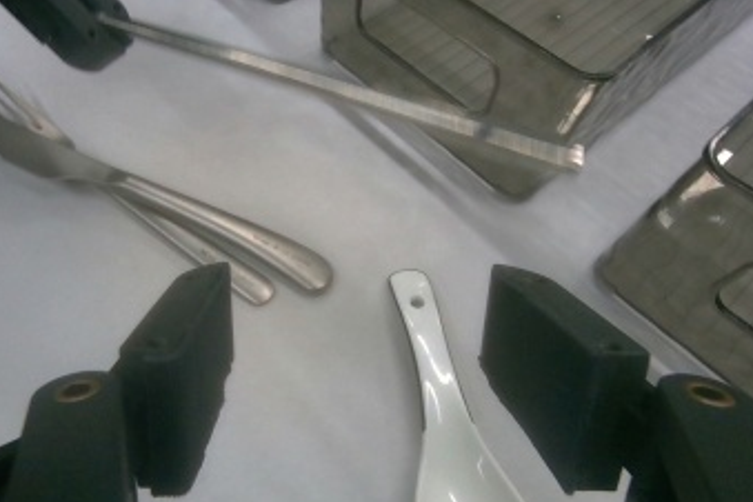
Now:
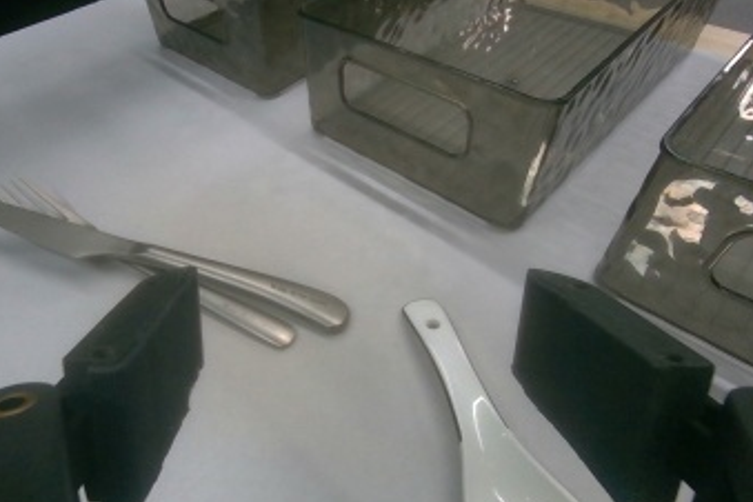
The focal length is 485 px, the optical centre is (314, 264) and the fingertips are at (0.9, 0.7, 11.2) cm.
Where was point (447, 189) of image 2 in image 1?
[458, 146]
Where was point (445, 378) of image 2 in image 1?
[419, 363]
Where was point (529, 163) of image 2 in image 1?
[553, 137]
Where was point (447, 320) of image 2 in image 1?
[432, 299]
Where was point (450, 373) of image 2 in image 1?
[424, 357]
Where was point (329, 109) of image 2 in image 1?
[342, 29]
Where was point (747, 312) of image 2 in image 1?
[738, 333]
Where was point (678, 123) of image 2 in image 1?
[730, 126]
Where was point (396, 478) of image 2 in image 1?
[356, 455]
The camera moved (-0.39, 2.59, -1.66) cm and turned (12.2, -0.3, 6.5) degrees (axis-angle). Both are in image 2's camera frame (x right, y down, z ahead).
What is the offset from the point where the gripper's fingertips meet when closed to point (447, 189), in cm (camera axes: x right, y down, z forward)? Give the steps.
Same point in image 1: (458, 146)
Lens distortion: small
Corrected for the turn = (458, 146) rotated by (-12.2, 0.3, -6.5) degrees = (448, 236)
Parallax in y = 236 - 189 = 47 px
Pixels from centre = 236 - 264 = -28 px
Depth = (focal length * move down - pixels from centre * move ahead) / parallax = (485 * 2.59 - (-28) * (-1.66)) / 47 = (1256.15 - 46.48) / 47 = 1209.67 / 47 = 25.7 cm
Right of the camera = (x - centre x) * depth / focal length = (447 - 314) * 25.7 / 485 = 7.0 cm
Down from the camera = (y - centre y) * depth / focal length = (189 - 264) * 25.7 / 485 = -4.0 cm
Offset = (right, down, depth) - fingertips = (7.0, -4.0, 25.7) - (0.9, 0.7, 11.2) = (6.1, -4.7, 14.5) cm
Is that point where the fingertips would close? no
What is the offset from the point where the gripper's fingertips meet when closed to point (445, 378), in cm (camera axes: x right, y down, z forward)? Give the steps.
Same point in image 1: (419, 363)
Lens distortion: small
Corrected for the turn = (419, 363) rotated by (-12.2, 0.3, -6.5) degrees = (446, 463)
Parallax in y = 463 - 378 = 85 px
Pixels from centre = 463 - 264 = 199 px
Depth = (focal length * move down - pixels from centre * move ahead) / parallax = (485 * 2.59 - 199 * (-1.66)) / 85 = (1256.15 - (-330.34)) / 85 = 1586.49 / 85 = 18.7 cm
Right of the camera = (x - centre x) * depth / focal length = (445 - 314) * 18.7 / 485 = 5.1 cm
Down from the camera = (y - centre y) * depth / focal length = (378 - 264) * 18.7 / 485 = 4.4 cm
Offset = (right, down, depth) - fingertips = (5.1, 4.4, 18.7) - (0.9, 0.7, 11.2) = (4.2, 3.7, 7.5) cm
Is that point where the fingertips would close? no
